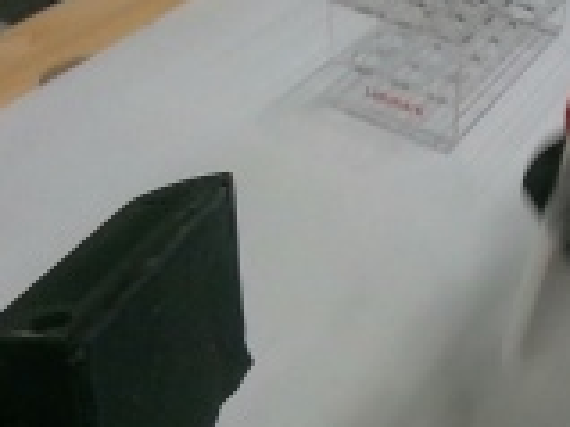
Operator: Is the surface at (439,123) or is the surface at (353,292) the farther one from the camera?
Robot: My answer is the surface at (439,123).
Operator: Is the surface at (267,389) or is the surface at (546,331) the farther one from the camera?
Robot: My answer is the surface at (267,389).
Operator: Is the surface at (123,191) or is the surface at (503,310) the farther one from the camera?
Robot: My answer is the surface at (123,191).
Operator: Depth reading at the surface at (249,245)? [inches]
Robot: Approximately 15.0 inches.
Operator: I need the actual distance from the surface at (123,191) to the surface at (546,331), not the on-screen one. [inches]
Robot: They're about 10.5 inches apart.
